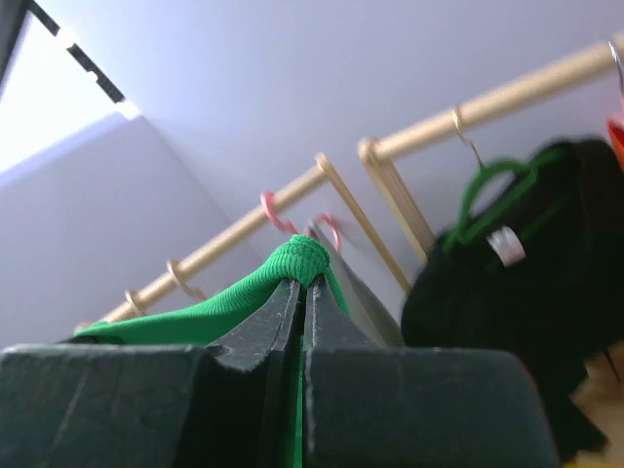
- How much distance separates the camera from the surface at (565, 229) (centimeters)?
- 51.5 cm
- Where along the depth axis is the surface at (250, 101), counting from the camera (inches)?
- 31.8 in
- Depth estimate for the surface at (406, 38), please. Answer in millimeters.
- 558 mm
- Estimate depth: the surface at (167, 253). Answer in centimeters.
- 104.2 cm
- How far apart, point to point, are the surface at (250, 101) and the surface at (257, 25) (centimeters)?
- 16.3 cm
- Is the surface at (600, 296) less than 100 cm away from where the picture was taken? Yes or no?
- Yes
